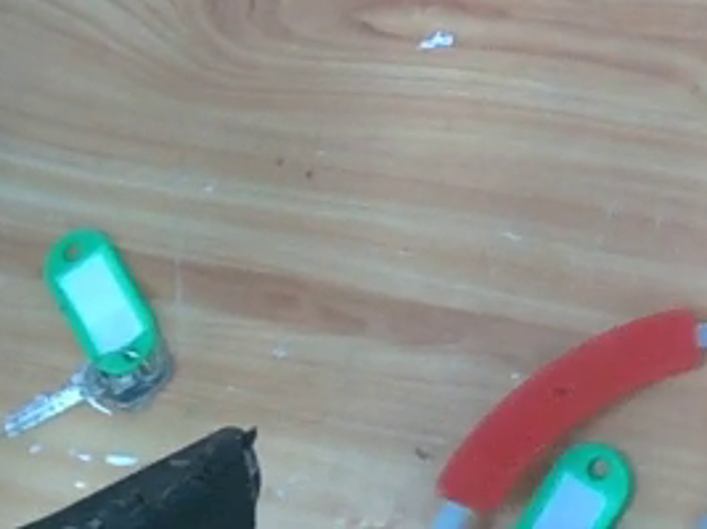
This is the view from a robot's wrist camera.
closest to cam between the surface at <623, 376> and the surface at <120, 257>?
surface at <623, 376>

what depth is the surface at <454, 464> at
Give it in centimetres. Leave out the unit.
31.3

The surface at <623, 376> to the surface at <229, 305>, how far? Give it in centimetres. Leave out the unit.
11.9

